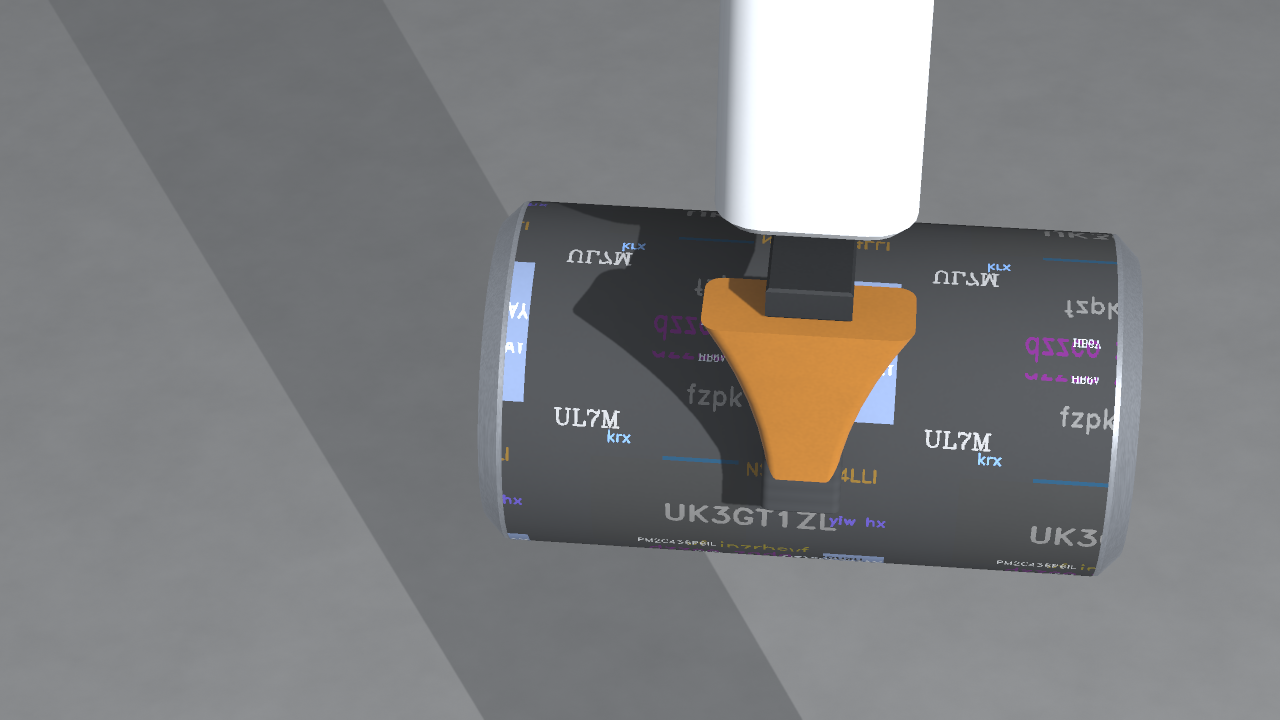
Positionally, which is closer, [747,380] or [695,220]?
[747,380]

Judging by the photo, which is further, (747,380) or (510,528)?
(510,528)

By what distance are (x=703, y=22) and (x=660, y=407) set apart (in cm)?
251.6

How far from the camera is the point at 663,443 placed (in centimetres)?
57.6

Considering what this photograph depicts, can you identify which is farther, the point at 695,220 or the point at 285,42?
the point at 285,42

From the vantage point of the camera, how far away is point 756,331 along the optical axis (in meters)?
0.536

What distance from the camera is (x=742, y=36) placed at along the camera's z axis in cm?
52.6

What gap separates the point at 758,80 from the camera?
529 millimetres

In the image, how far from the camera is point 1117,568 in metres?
2.333

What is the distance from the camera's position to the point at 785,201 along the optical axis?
543 mm

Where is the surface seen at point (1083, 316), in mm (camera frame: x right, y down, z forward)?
(81, -8, 573)

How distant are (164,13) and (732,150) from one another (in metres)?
2.665

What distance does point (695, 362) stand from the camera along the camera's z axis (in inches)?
22.59

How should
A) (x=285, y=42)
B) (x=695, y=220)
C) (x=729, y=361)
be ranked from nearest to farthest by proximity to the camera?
(x=729, y=361) < (x=695, y=220) < (x=285, y=42)

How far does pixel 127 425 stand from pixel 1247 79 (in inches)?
43.36

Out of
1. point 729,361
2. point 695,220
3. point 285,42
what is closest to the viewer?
point 729,361

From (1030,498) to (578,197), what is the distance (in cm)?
224.4

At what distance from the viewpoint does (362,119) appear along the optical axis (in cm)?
294.4

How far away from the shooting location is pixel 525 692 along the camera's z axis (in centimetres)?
225.1

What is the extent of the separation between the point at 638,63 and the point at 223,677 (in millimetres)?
940

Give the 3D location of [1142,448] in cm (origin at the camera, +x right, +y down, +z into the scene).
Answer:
(39.5, 7.0, 245.5)

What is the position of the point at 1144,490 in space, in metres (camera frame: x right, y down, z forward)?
(0.390, 0.101, 2.410)

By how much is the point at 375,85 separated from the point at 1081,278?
2.454 m
